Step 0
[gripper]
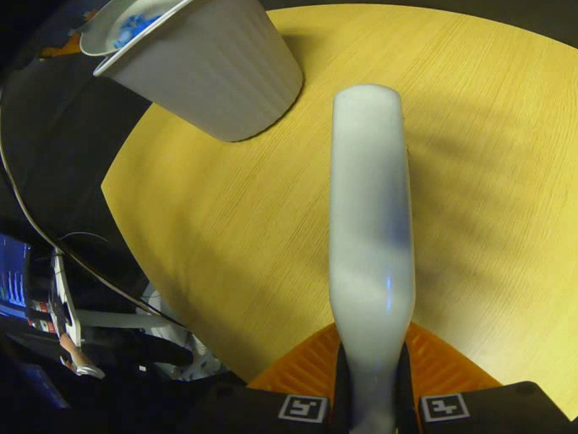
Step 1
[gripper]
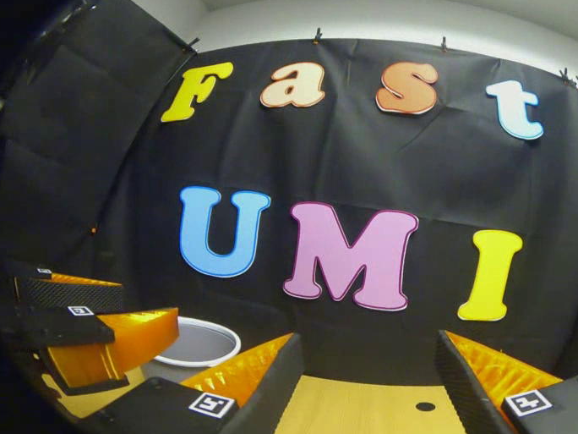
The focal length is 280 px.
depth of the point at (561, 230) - 31.0 cm
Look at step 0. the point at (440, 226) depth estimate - 16.5 cm
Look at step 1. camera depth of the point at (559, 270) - 30.1 cm
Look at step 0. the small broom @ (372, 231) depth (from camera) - 8.8 cm
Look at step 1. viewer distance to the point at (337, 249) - 45.5 cm
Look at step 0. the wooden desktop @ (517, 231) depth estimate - 13.7 cm
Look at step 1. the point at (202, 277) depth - 54.2 cm
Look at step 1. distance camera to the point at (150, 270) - 58.6 cm
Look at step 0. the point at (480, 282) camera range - 14.5 cm
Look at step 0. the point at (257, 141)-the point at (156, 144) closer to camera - the point at (257, 141)
